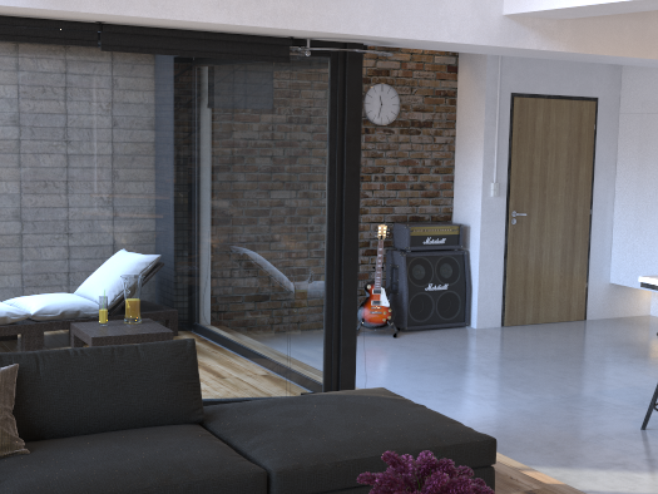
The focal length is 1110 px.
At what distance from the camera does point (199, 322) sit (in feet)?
20.7

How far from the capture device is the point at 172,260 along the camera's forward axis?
20.5 feet

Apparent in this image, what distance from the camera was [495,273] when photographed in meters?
10.0

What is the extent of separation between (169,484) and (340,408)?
3.57ft

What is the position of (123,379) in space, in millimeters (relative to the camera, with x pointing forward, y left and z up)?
(4542, 817, -531)

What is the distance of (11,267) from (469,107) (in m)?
5.06

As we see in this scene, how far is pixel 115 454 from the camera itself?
414 centimetres

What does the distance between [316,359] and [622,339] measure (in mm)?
4136

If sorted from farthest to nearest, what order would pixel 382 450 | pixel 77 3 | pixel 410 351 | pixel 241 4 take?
pixel 410 351, pixel 241 4, pixel 77 3, pixel 382 450

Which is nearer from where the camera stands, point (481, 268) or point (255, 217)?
point (255, 217)

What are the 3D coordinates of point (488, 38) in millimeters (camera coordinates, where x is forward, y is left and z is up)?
(6025, -865, 1132)

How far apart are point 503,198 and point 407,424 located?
5649 mm

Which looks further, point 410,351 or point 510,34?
point 410,351

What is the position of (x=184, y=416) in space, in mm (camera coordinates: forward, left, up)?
(4634, 588, -700)

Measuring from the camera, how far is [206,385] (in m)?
6.36

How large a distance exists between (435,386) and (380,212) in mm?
2581

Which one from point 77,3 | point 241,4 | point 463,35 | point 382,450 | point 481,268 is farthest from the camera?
point 481,268

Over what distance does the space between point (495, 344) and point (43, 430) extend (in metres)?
5.51

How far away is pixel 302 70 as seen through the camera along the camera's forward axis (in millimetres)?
6247

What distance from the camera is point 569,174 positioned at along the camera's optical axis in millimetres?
10258

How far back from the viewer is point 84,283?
6.19 m

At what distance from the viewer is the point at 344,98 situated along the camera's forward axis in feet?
20.6

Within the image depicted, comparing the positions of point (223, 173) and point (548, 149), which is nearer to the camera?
point (223, 173)
